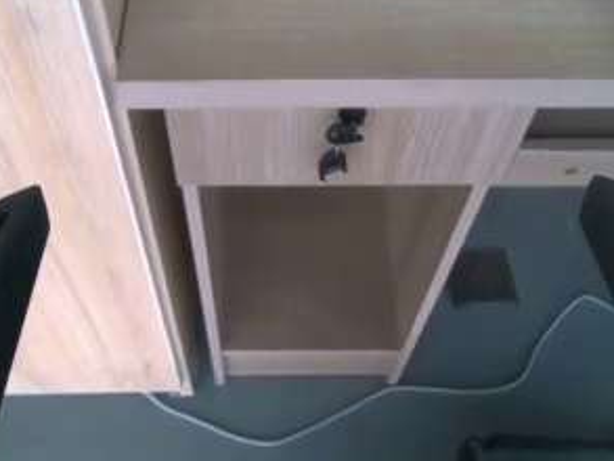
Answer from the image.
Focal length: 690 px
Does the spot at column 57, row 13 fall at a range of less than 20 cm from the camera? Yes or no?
no

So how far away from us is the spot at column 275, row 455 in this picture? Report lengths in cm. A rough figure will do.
105

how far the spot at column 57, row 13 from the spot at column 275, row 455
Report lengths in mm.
793

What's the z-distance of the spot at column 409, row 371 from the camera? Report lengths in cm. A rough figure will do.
114

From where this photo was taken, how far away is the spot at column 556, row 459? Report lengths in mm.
1085

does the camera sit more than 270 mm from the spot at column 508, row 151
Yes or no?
yes

